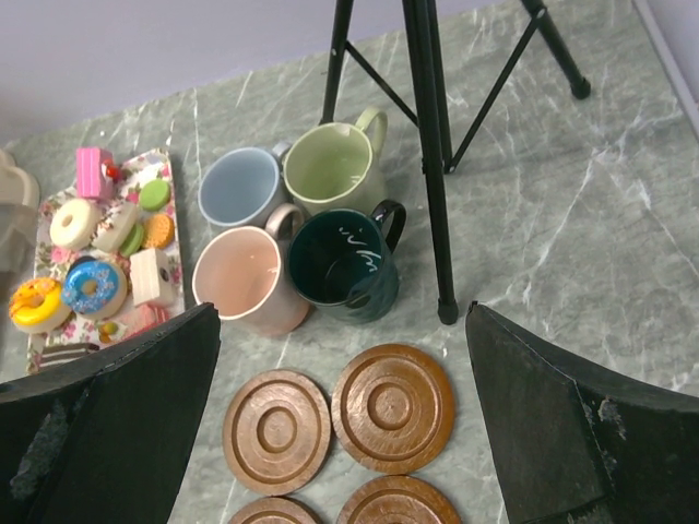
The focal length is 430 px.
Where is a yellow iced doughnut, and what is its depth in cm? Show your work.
Pixel: (37, 310)
Edge pixels: (28, 282), (47, 332)
Size in the image = √((47 − 28)² + (332 − 282)²) = 53 px
True size ≈ 6.6 cm
Distance = focal length × true size / size in the image = 430 × 6.6 / 53 = 53.5 cm
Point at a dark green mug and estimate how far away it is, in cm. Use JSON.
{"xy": [343, 270], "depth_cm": 43.0}
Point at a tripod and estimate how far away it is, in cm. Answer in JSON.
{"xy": [430, 119], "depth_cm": 27.4}
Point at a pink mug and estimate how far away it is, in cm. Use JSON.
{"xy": [241, 275], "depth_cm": 43.0}
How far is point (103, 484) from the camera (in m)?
0.08
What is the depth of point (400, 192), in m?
0.47
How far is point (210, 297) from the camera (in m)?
0.39
